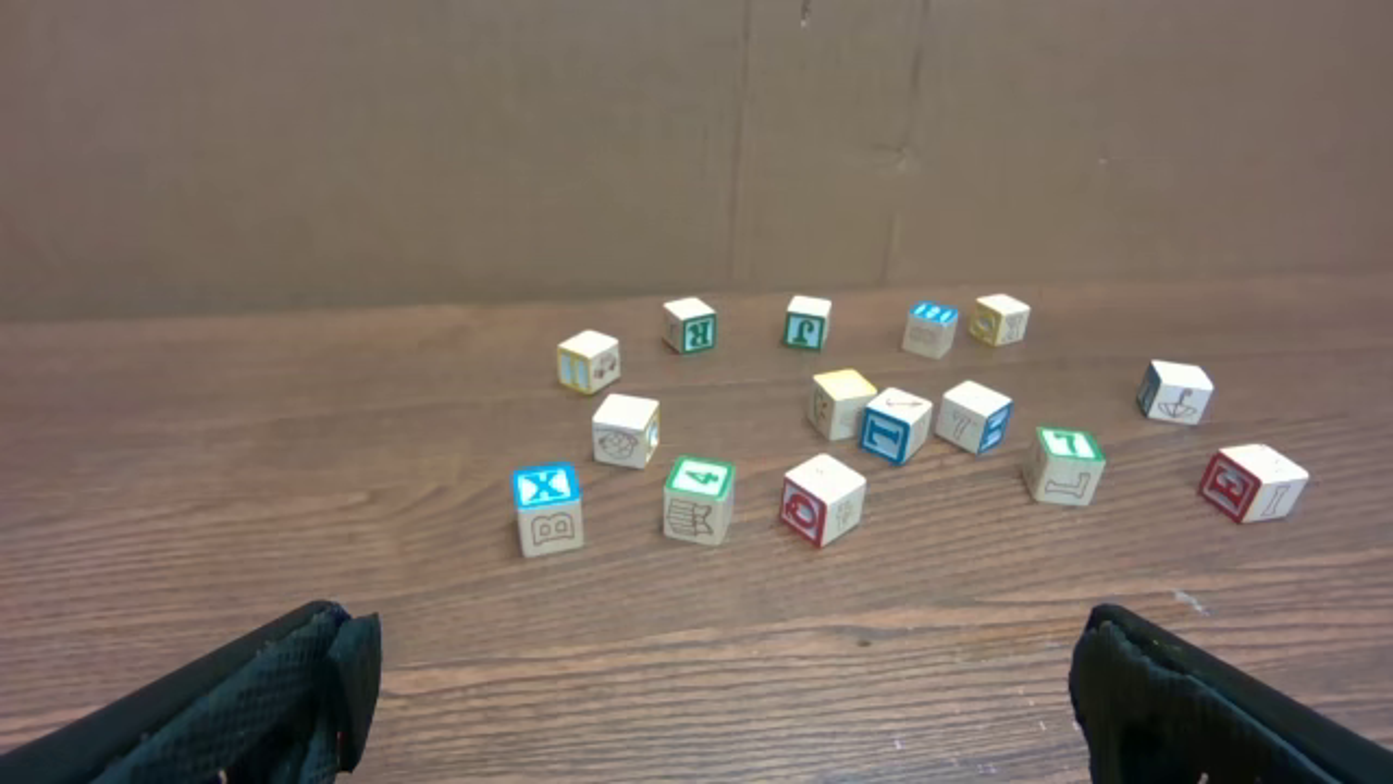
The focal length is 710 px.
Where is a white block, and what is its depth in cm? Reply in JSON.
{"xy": [625, 417], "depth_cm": 40.1}
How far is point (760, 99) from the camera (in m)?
0.569
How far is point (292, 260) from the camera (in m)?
0.586
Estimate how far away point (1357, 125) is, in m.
0.669
